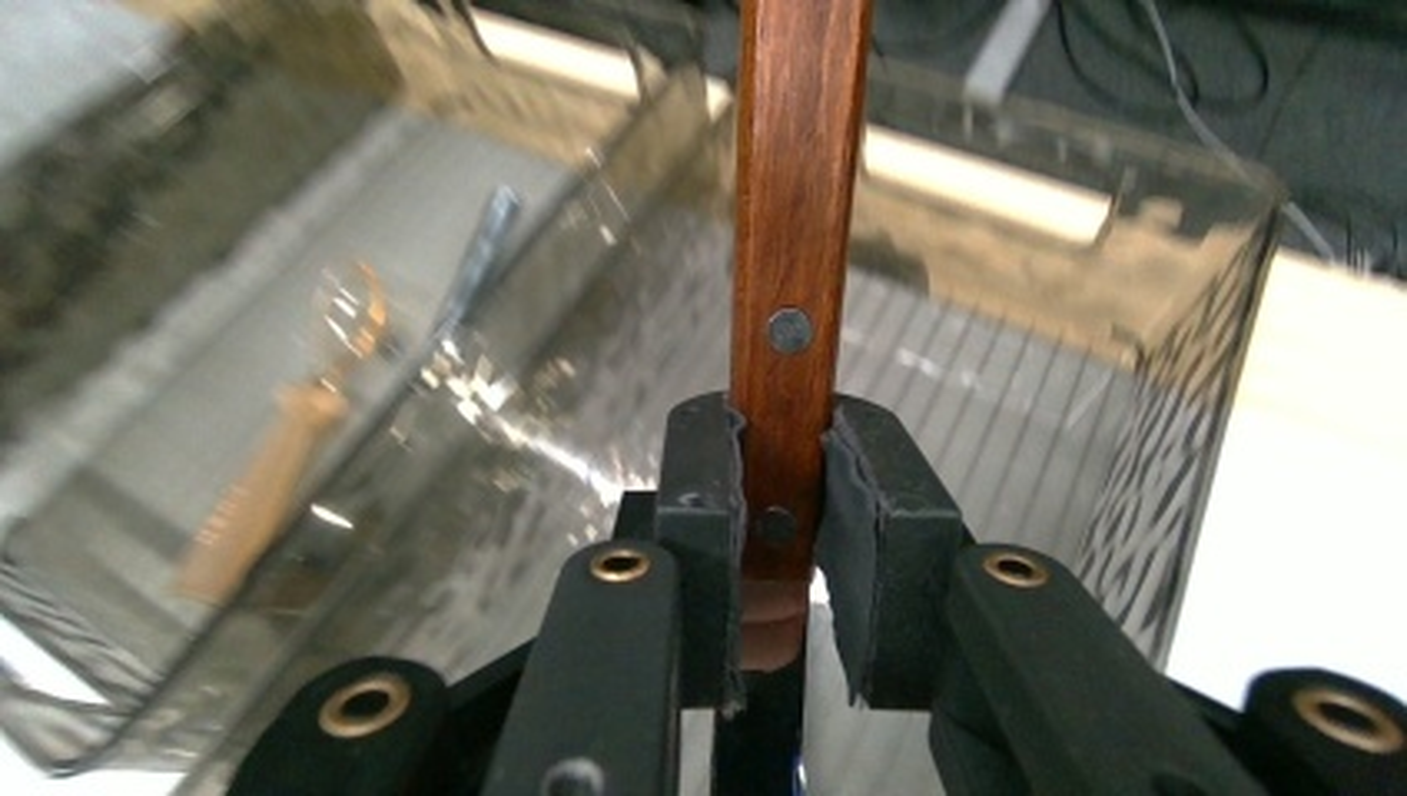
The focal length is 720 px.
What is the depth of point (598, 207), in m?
0.22
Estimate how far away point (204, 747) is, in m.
0.16
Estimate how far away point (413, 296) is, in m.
0.29
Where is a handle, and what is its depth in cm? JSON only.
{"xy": [240, 529], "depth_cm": 23.2}
